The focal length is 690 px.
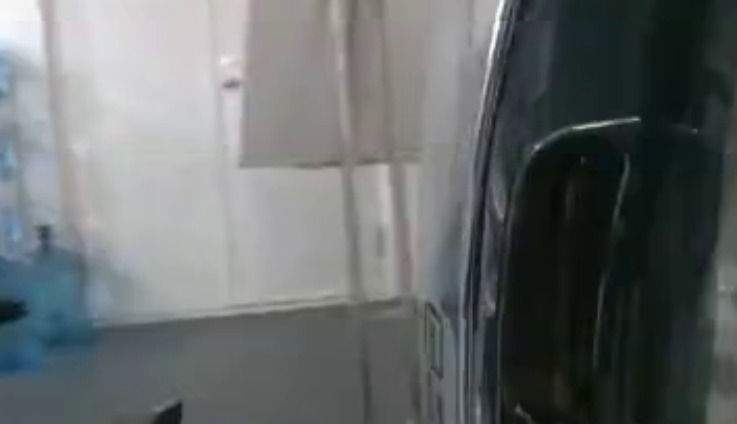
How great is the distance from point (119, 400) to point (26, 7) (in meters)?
1.77

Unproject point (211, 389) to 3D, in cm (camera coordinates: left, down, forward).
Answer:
(48.8, 54.9, 206.6)

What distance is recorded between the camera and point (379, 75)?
53.52 inches

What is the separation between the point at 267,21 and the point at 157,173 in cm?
184.0

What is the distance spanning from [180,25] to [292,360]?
4.952ft

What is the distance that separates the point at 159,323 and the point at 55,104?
3.421ft

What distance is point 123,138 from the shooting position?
289.5 cm

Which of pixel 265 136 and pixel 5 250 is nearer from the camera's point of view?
pixel 265 136

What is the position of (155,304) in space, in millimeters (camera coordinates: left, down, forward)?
(947, 409, 2957)

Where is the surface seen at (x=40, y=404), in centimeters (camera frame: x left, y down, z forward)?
(102.1, 59.7, 202.5)

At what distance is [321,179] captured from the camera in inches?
119.19

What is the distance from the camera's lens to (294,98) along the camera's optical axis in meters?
1.31

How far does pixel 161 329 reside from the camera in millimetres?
2954

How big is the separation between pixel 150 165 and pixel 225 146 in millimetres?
333

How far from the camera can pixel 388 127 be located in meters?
1.39

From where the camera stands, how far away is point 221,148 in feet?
9.71

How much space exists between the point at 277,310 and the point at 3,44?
5.355 feet

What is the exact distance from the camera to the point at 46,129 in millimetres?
2844

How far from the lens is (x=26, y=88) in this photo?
2822mm
